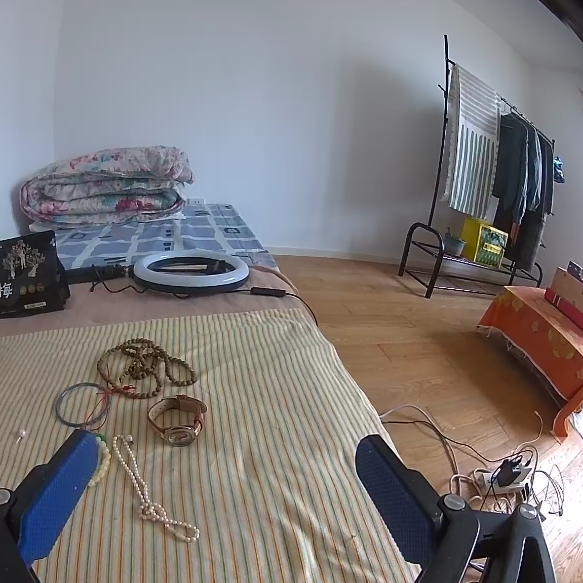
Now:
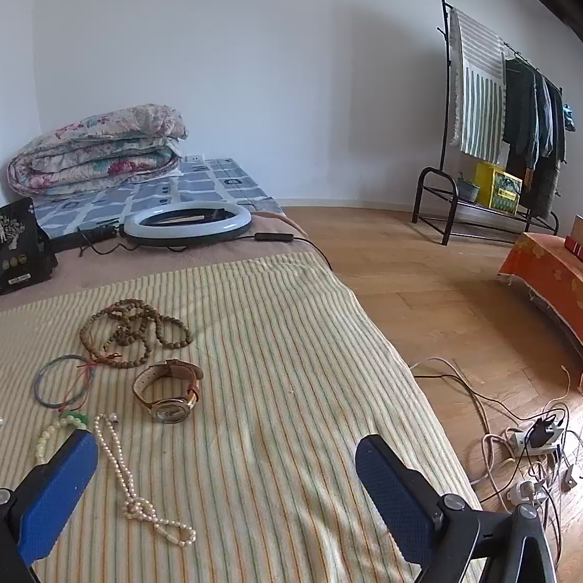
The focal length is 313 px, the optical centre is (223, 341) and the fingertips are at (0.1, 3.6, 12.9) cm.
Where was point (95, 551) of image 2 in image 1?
[113, 545]
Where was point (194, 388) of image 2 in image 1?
[200, 419]
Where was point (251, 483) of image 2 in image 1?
[243, 496]
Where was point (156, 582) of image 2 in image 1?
[165, 570]
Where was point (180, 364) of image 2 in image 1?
[188, 399]
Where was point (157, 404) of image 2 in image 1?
[169, 430]
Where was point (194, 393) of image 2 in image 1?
[200, 422]
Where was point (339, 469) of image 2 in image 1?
[313, 488]
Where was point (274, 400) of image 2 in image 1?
[263, 432]
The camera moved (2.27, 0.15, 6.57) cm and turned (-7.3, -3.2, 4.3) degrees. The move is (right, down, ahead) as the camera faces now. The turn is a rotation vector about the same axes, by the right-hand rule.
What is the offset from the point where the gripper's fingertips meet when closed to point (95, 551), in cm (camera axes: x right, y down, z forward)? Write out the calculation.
Match in image 1: (113, 545)
Lens distortion: too large to triangulate
Estimated depth ≈ 17.1 cm
Right of the camera ≈ -9.1 cm
Down from the camera ≈ 14.9 cm
From the fingertips = (right, down, depth) - fingertips = (-9.1, 14.9, 17.1) - (0.1, 3.6, 12.9) = (-9.2, 11.3, 4.2) cm
Would the fingertips close on that exact spot? no
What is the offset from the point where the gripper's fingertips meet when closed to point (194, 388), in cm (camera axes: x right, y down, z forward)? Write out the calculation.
Match in image 1: (200, 419)
Lens distortion: small
Corrected for the turn = (200, 419) rotated by (7.3, 3.2, -4.3) degrees = (222, 378)
Shift in x = 222 - 194 = 28 px
Pixels from centre = 222 - 223 = -1 px
Depth = (focal length * move right - pixels from centre * move ahead) / shift = (313 * 2.27 - (-1) * 6.57) / 28 = (710.51 - (-6.57)) / 28 = 717.08 / 28 = 25.6 cm
Right of the camera = (x - centre x) * depth / focal length = (194 - 223) * 25.6 / 313 = -2.4 cm
Down from the camera = (y - centre y) * depth / focal length = (388 - 341) * 25.6 / 313 = 3.8 cm
From the fingertips = (right, down, depth) - fingertips = (-2.4, 3.8, 25.6) - (0.1, 3.6, 12.9) = (-2.5, 0.2, 12.7) cm
Would the fingertips close on that exact spot? no
